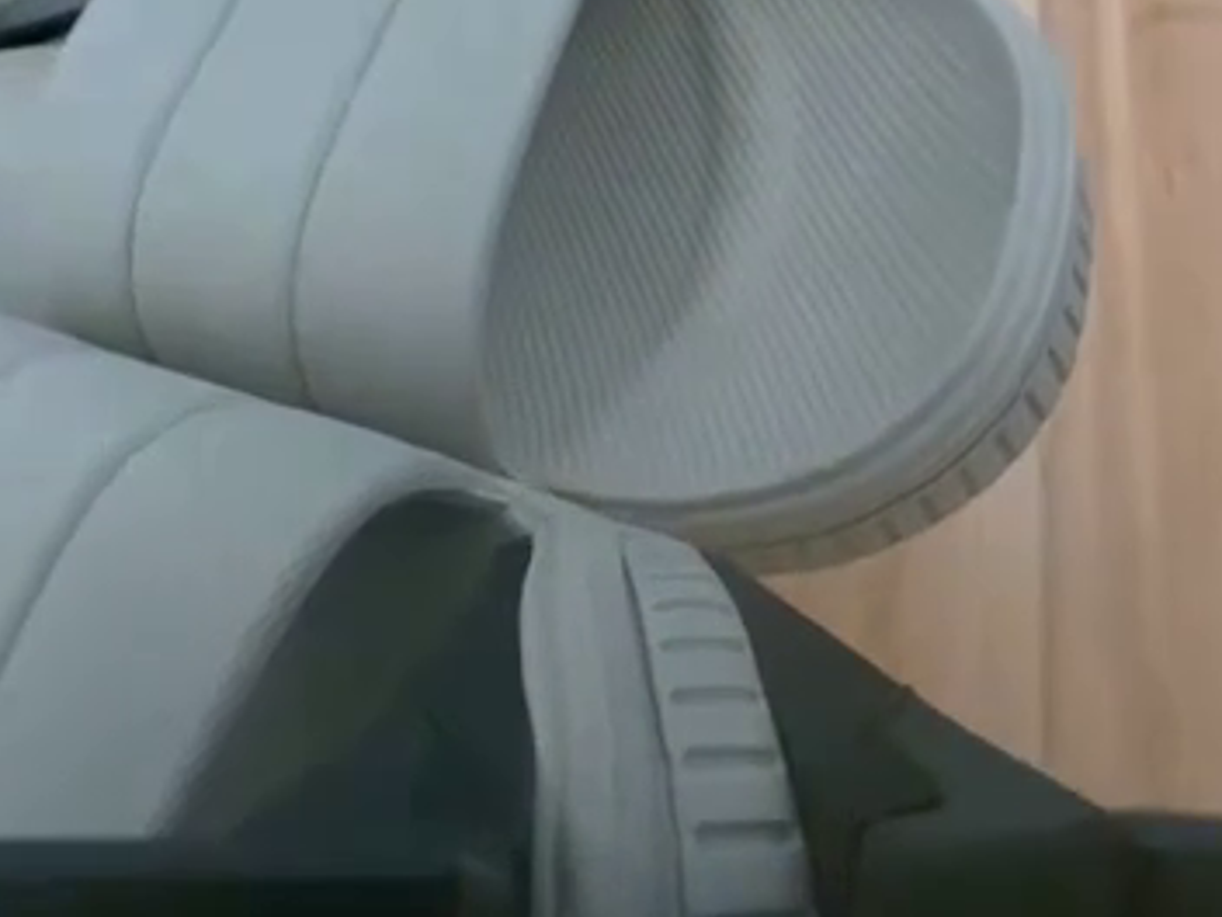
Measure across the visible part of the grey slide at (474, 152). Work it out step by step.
True span ~ 12.7 cm
Endpoints: (67, 42), (1082, 317)
Apparent span = sqrt((1082 - 67)**2 + (317 - 42)**2) = 1052 px
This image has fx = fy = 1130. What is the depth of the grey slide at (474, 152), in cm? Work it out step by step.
Distance from the camera = focal length * true span / apparent span = 1130 * 12.7 / 1052 = 13.6 cm
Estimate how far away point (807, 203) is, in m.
0.138
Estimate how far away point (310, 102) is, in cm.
13.4
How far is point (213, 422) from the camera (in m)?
0.110
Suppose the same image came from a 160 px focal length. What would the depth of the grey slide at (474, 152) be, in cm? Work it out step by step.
Distance from the camera = focal length * true span / apparent span = 160 * 12.7 / 1052 = 1.9 cm
